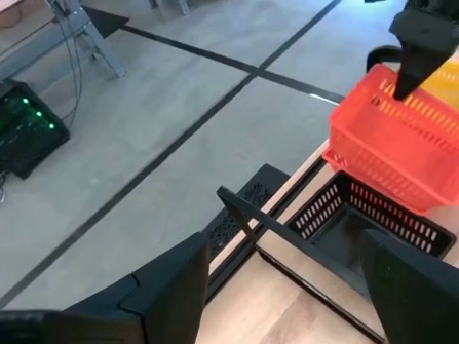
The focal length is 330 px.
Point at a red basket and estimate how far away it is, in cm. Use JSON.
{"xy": [408, 145], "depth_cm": 42.3}
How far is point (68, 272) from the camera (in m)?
1.704
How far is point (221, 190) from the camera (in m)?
0.358
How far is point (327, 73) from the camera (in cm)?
208.0
